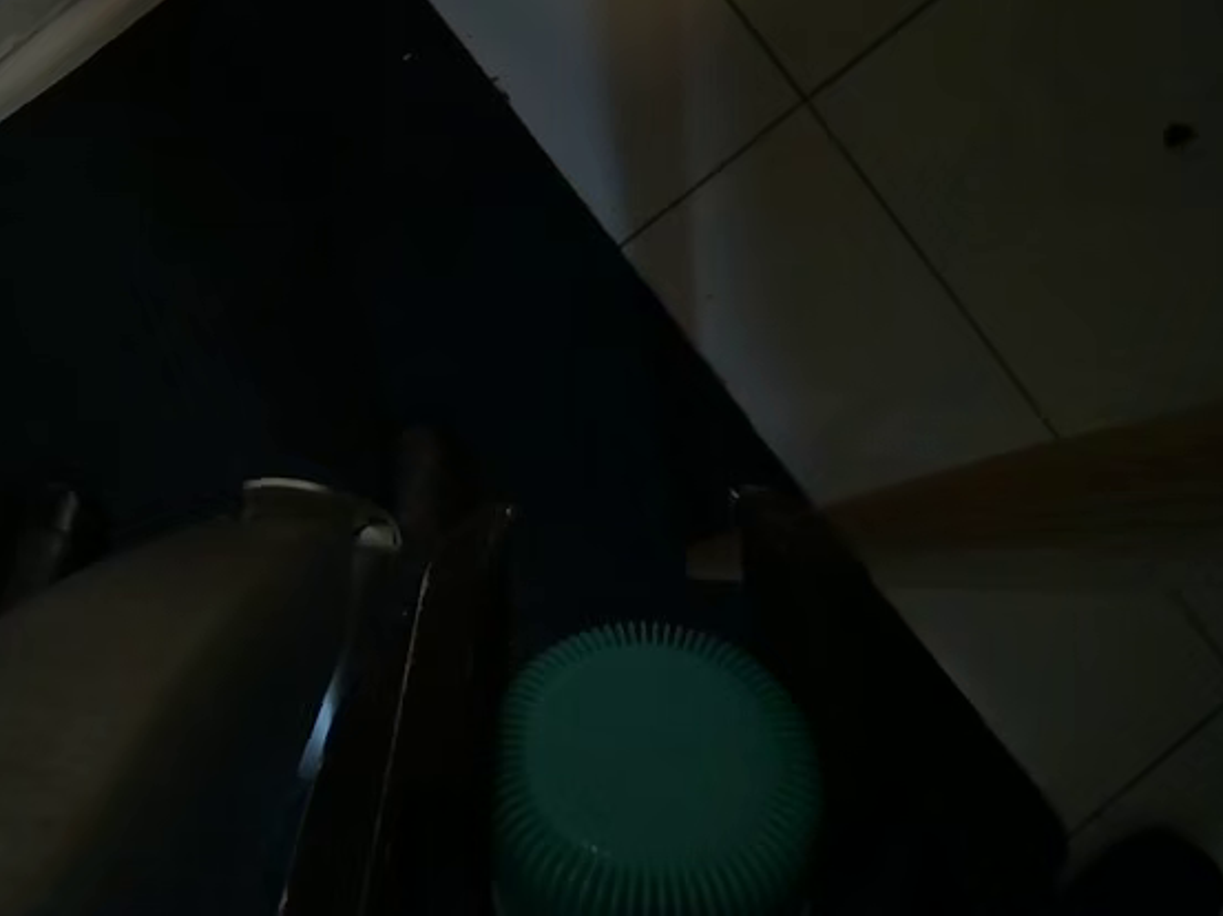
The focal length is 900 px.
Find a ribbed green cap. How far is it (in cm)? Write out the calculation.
Position in the image: (655, 771)
Edges: (498, 768), (819, 768)
Apparent size = 819 - 498 = 321 px
Real size ≈ 2.6 cm
Distance = focal length * real size / apparent size = 900 * 2.6 / 321 = 7.3 cm
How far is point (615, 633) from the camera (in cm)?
8.1
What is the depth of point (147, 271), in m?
0.62
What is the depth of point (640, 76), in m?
0.64
